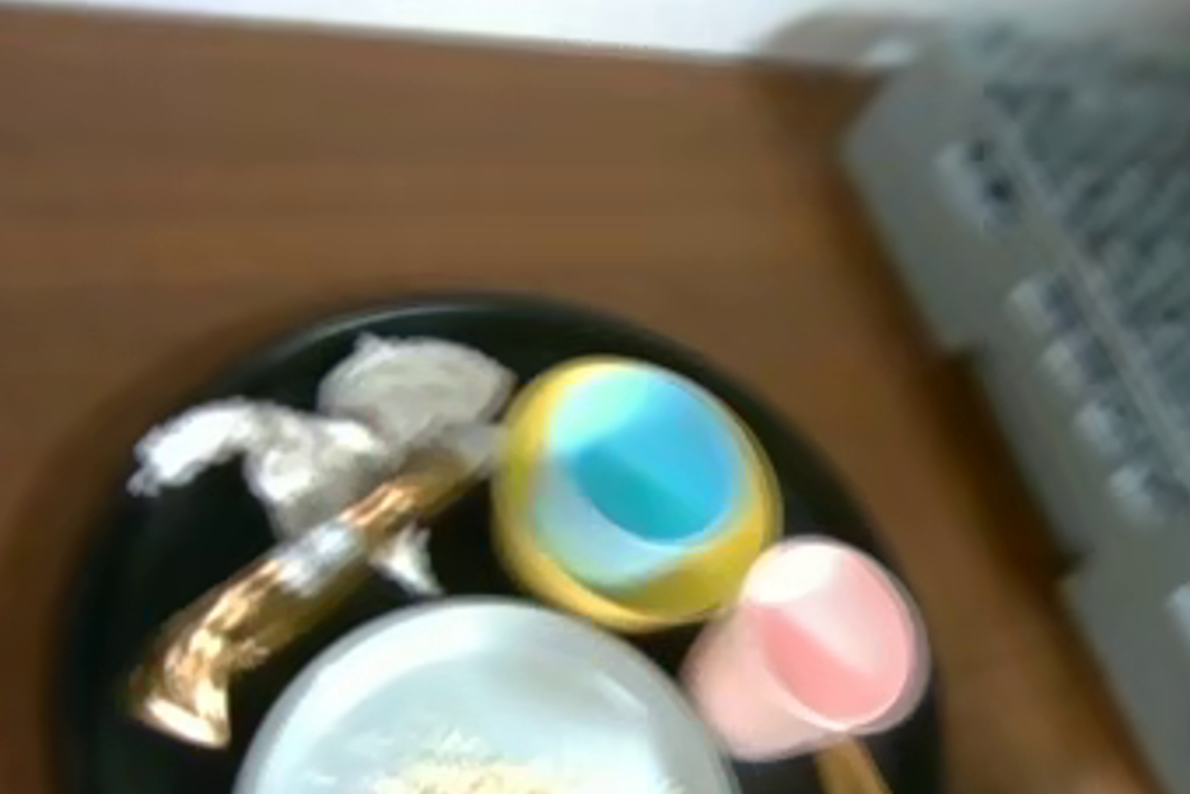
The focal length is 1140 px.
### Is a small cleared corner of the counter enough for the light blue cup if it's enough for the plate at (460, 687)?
yes

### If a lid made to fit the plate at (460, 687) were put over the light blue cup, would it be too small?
no

